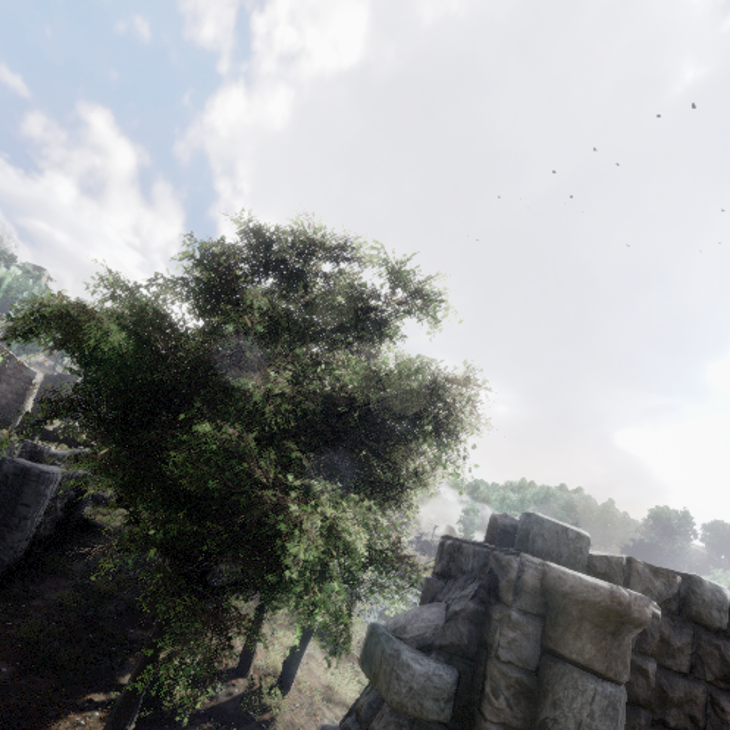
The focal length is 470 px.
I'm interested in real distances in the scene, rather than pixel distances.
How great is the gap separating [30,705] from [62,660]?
131cm

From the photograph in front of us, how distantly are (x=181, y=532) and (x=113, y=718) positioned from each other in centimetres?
477

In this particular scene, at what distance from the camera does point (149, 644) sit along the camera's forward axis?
784cm

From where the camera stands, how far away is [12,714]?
7.92 meters

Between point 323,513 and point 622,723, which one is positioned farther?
point 323,513

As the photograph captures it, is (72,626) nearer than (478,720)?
No

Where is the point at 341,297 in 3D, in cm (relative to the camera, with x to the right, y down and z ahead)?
(-43, -111, 783)

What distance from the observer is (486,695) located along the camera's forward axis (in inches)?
128

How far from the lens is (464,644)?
351cm

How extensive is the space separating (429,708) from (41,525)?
15.8 m

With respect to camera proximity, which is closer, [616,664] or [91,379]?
[616,664]

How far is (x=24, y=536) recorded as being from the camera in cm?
1264

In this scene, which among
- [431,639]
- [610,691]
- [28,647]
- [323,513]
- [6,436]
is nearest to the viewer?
[610,691]

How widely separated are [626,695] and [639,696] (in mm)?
328

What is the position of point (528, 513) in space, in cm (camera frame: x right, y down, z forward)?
(136, 126, 405)

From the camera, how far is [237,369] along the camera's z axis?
599 centimetres

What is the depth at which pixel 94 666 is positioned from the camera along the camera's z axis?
32.5 feet

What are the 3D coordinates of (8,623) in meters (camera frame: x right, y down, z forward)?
(-8.43, 6.09, 10.31)

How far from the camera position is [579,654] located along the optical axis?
3225 millimetres

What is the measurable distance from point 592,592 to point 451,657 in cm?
111

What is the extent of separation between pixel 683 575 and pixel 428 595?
2.22 metres

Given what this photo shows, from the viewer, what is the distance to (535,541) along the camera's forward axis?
12.7 ft

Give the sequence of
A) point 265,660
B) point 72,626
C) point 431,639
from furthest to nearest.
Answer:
point 265,660 → point 72,626 → point 431,639
